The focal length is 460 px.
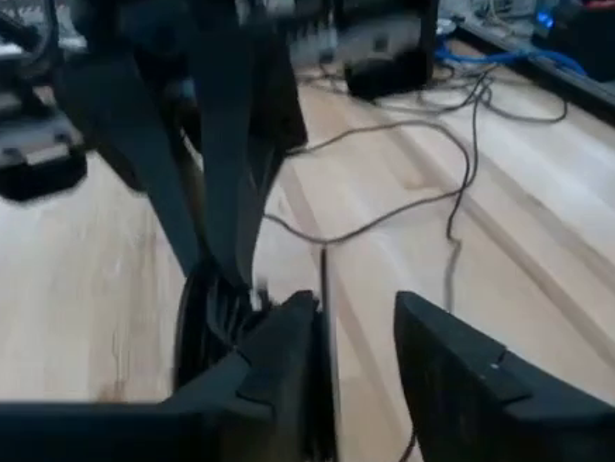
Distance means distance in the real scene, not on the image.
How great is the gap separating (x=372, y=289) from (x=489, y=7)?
378.5cm

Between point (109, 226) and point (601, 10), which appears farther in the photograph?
point (601, 10)

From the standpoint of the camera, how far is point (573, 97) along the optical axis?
1.487 ft

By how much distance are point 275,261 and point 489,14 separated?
12.336 feet

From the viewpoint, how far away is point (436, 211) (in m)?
0.322

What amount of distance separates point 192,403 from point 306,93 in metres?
0.467

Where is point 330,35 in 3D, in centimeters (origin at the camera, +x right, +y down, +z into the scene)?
(0.8, -6.7, 15.7)

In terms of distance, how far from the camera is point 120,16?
0.150 meters

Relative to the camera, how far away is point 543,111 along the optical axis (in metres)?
0.442

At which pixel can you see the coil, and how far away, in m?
(206, 330), 0.109 m

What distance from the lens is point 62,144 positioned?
0.557 feet

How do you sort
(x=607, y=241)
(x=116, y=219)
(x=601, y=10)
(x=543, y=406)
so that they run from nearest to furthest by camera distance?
(x=543, y=406) < (x=607, y=241) < (x=116, y=219) < (x=601, y=10)

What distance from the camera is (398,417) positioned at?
0.665 feet

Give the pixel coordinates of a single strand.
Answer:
[325,289]

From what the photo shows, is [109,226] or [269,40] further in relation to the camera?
[109,226]

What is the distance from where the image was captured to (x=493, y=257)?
28.4cm

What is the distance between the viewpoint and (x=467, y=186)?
13.65 inches

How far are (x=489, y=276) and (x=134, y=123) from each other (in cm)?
21.7

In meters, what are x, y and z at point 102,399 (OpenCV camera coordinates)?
(-0.097, 0.080, 0.213)
